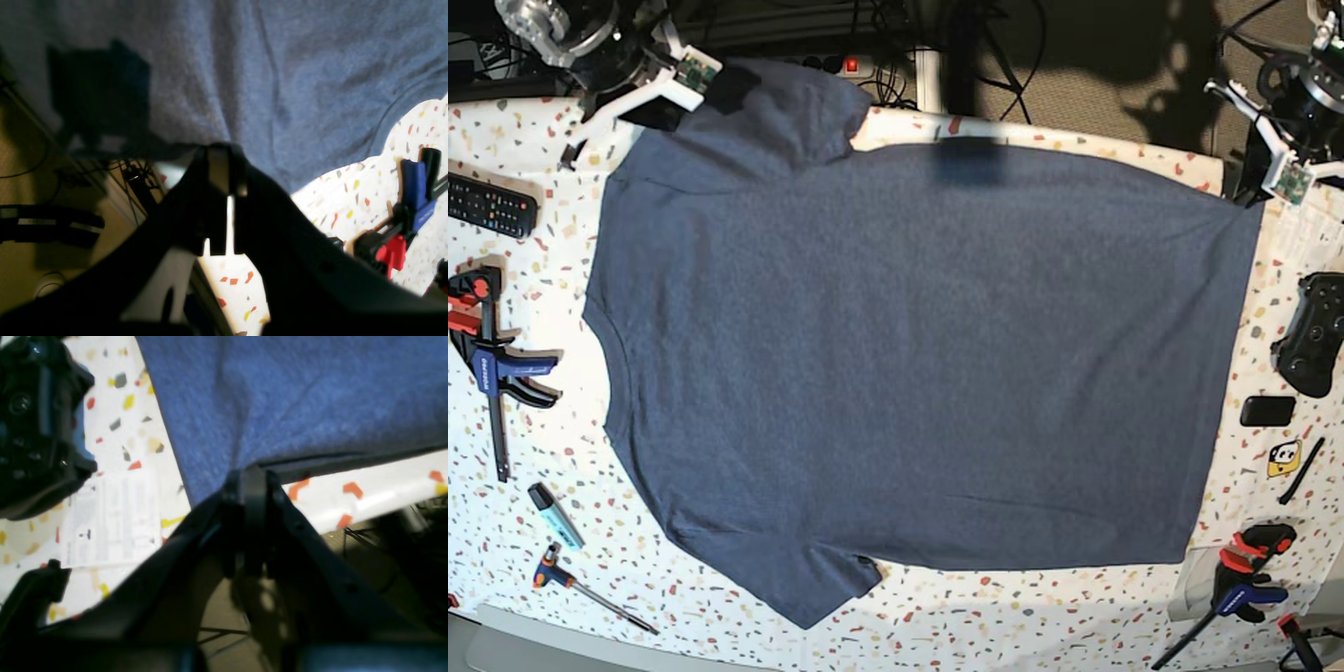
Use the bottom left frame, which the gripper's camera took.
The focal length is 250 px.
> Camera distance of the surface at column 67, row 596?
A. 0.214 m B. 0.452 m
A. 0.214 m
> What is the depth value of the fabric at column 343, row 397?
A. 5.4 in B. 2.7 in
A. 5.4 in
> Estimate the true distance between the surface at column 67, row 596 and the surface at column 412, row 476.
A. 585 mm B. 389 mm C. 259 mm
C. 259 mm
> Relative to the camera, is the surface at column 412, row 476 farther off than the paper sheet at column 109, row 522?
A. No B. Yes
A. No
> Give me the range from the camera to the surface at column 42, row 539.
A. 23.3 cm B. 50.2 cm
A. 23.3 cm
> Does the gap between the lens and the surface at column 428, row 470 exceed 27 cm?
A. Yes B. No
B. No
